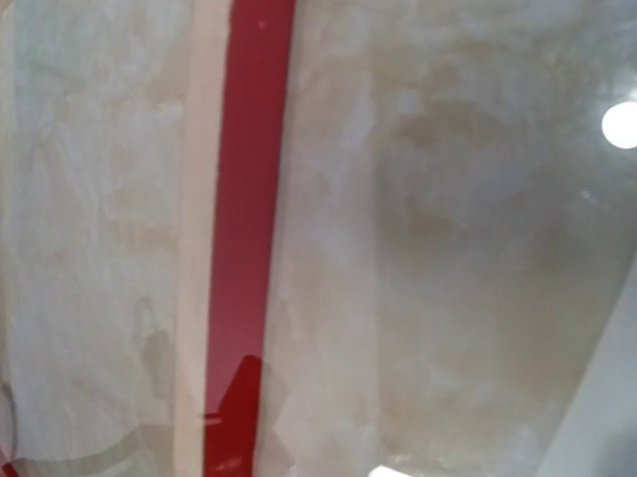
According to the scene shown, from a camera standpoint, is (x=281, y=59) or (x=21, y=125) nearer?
(x=281, y=59)

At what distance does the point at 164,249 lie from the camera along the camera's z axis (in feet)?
0.633

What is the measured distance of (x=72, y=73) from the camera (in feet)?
0.764

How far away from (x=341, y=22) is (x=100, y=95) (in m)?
0.127

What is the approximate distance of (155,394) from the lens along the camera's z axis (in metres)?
0.210

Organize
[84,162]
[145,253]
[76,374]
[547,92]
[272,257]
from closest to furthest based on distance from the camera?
1. [547,92]
2. [272,257]
3. [145,253]
4. [84,162]
5. [76,374]

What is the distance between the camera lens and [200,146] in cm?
14.0

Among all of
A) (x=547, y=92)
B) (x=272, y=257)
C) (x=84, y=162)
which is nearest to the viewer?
(x=547, y=92)

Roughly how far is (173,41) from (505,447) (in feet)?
0.501

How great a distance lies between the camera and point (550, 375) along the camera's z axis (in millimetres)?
105

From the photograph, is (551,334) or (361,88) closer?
(551,334)

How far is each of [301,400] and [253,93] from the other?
0.083m

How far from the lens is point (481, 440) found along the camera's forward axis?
0.116m

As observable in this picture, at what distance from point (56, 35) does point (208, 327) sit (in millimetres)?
178

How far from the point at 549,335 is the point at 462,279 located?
2.1 centimetres

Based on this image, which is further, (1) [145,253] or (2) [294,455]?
(1) [145,253]

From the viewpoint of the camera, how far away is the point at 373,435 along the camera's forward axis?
13.7cm

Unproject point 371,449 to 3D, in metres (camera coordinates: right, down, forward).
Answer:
(0.013, 0.053, 0.138)

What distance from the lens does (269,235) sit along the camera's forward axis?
15.4cm

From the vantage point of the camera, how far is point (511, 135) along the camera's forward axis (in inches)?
4.15

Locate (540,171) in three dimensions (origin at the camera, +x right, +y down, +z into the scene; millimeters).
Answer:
(41, -13, 102)

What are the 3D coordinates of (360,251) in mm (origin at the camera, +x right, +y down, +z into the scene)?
(10, 3, 134)

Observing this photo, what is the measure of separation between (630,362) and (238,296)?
0.317 ft
